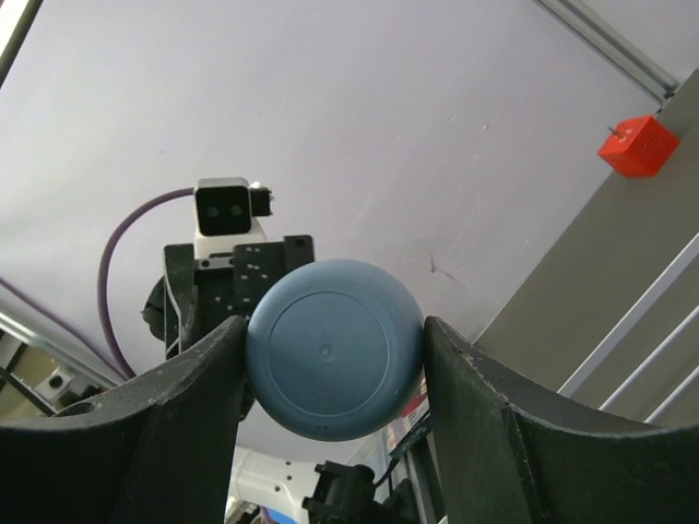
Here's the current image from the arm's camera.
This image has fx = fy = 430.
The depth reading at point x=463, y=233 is thirty-one inches.
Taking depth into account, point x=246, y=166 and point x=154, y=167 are seven inches apart.
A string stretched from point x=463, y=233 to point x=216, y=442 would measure twenty-nine inches.
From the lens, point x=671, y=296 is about seventeen inches away.
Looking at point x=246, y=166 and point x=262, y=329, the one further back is point x=246, y=166.
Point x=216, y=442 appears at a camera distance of four inches.
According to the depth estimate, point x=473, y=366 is four inches from the camera.
